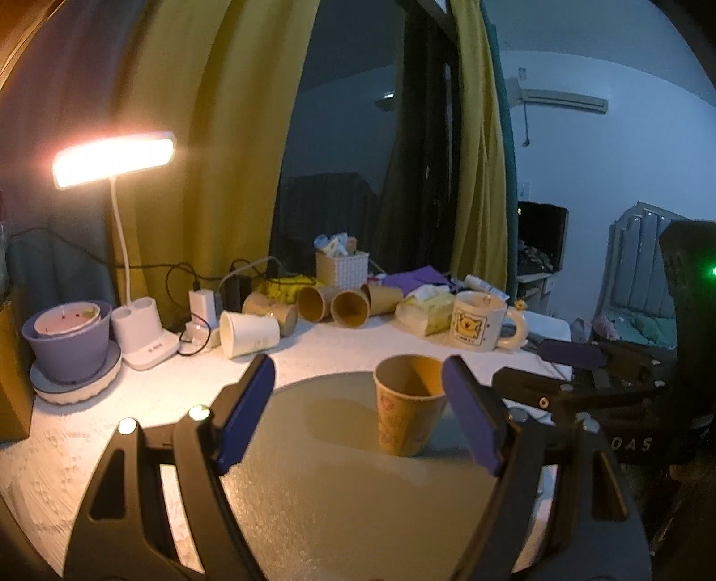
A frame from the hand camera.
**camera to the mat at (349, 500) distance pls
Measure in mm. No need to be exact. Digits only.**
177

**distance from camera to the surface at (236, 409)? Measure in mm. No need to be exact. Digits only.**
78

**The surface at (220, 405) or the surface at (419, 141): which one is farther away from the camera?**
surface at (419, 141)

